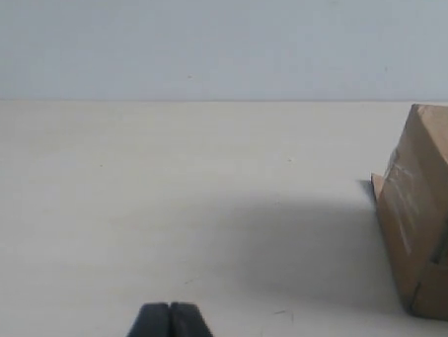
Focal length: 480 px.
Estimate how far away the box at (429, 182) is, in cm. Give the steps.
Physical size ≈ 15.6 cm
Edge pixels: (429, 106), (429, 316)
Size in the image = 316 - 106 = 210 px
Depth = focal length × physical size / size in the image = 480 × 15.6 / 210 = 35.7 cm
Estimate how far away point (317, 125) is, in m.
0.590
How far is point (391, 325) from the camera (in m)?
0.336
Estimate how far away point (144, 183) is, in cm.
49.3
